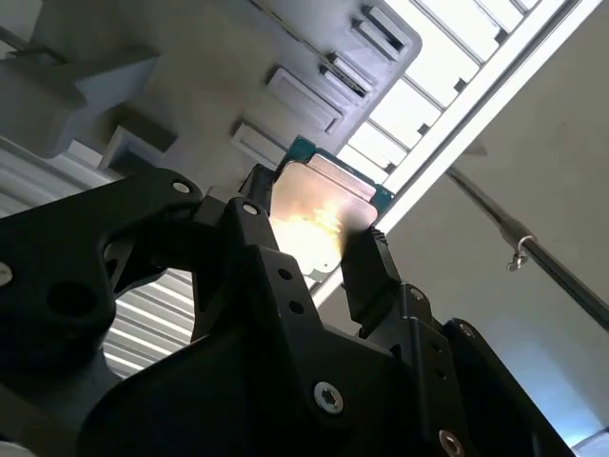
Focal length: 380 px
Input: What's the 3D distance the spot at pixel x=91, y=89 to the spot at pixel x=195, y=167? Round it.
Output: 0.13 m.
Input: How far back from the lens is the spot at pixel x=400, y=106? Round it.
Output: 0.29 m.
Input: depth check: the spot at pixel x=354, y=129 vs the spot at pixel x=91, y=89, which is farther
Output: The spot at pixel x=354, y=129.
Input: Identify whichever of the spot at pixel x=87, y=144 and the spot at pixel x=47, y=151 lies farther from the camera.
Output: The spot at pixel x=87, y=144.
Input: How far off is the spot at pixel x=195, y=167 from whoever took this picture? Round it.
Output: 0.30 m.
